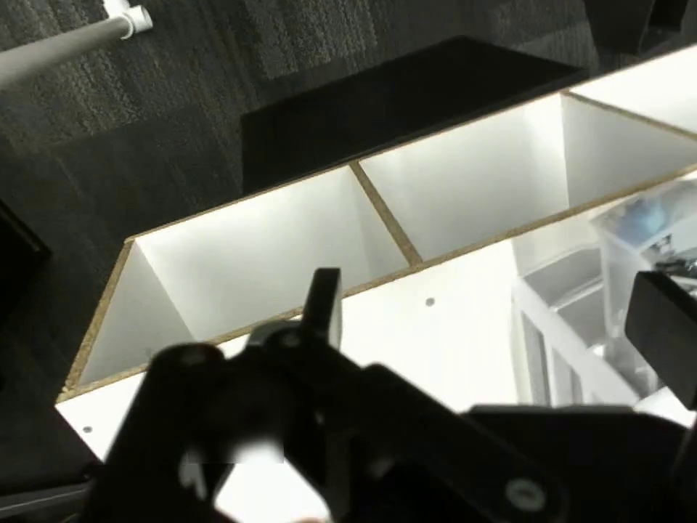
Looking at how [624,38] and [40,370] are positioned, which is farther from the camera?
[40,370]

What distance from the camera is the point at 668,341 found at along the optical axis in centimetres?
13.3

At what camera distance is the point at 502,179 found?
741 mm

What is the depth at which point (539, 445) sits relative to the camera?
0.08m

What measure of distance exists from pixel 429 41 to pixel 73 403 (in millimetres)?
963

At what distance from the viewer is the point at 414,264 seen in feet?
1.47

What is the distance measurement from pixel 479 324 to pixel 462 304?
29mm

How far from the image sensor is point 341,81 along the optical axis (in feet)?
3.63

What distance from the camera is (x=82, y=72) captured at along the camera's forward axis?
103.9cm

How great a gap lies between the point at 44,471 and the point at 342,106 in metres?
1.23

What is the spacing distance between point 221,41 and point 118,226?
452 mm

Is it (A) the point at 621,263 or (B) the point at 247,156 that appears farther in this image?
(B) the point at 247,156

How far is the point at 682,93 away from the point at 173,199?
3.182 feet

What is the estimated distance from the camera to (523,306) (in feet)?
1.46

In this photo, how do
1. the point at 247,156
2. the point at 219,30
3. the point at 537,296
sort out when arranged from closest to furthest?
the point at 537,296
the point at 247,156
the point at 219,30

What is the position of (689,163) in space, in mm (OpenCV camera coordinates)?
(324, -93, 486)

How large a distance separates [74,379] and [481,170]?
1.773 feet

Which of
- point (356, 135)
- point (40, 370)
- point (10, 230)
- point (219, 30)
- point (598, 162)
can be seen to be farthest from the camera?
point (40, 370)

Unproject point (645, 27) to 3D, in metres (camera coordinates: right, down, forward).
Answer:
(0.567, -0.448, 0.985)

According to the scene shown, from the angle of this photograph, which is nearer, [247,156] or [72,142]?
[247,156]

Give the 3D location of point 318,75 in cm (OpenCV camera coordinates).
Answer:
(-6.1, -38.4, 110.6)

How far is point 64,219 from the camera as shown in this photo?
3.809 ft

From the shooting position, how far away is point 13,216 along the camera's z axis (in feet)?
3.72
